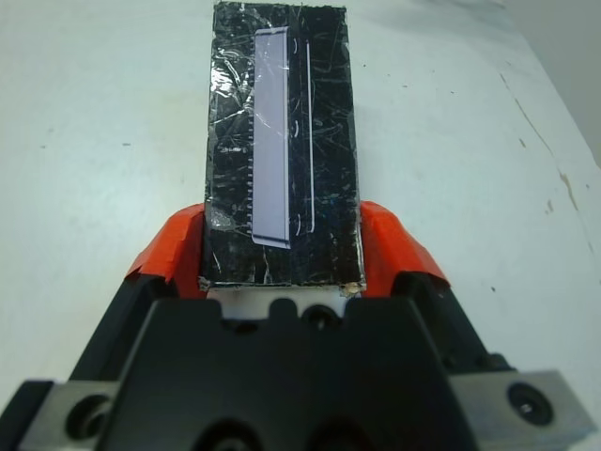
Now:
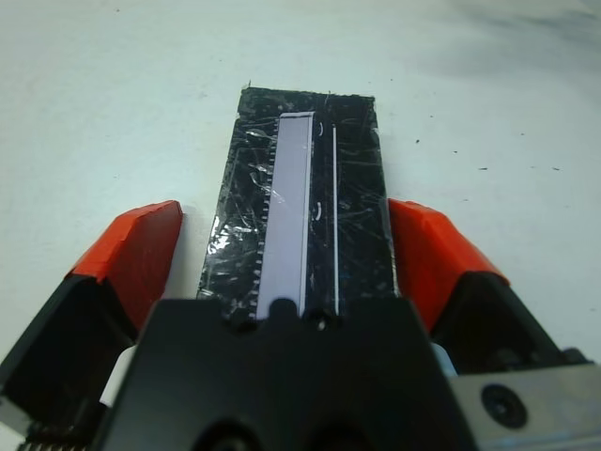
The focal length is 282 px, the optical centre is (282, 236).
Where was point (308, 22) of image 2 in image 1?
out of view
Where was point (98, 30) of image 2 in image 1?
out of view
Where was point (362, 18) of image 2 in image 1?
out of view
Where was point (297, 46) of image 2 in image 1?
out of view
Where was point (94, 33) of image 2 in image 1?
out of view
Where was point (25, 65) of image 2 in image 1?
out of view
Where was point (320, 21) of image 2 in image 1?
out of view
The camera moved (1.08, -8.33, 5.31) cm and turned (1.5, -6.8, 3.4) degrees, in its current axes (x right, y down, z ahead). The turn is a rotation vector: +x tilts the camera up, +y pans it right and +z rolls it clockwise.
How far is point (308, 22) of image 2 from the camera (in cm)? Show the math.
In image 1: out of view, so can't triangulate
Depth by eye ≈ 21.1 cm
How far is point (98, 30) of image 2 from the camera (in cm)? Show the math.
In image 1: out of view, so can't triangulate
Depth by eye ≈ 20.0 cm
